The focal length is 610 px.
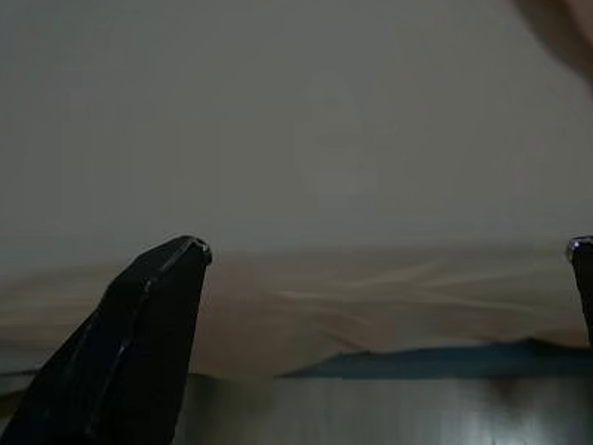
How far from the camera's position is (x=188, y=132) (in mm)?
384

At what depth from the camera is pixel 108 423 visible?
7.2 centimetres

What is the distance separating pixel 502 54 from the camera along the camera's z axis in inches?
13.77

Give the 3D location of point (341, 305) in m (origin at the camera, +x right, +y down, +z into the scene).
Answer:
(0.027, 0.048, 0.354)

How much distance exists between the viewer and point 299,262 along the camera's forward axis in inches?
13.55

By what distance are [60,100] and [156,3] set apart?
3.69 inches

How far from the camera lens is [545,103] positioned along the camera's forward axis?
1.095ft

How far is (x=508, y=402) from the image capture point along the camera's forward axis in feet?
2.300

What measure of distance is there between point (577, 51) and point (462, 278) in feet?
0.492

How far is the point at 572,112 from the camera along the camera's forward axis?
0.328 m

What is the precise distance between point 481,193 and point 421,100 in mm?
68

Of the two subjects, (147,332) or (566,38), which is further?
(566,38)

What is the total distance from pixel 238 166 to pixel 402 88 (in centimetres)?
10.9

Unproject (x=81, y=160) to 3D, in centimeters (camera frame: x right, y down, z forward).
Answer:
(-13.6, -4.0, 39.7)

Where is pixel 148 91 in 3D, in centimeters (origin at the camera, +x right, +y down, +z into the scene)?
(-9.6, -8.6, 40.3)

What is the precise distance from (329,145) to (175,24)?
5.85 inches

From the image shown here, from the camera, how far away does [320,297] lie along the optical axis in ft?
1.156

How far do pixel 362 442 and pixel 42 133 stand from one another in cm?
51.0

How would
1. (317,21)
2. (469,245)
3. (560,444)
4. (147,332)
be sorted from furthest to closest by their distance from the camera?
(560,444) > (317,21) > (469,245) > (147,332)

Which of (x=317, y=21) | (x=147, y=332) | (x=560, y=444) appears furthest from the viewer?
(x=560, y=444)

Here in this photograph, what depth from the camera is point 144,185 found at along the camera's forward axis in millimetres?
379

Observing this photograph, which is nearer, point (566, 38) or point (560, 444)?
point (566, 38)

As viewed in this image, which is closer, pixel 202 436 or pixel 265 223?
pixel 265 223
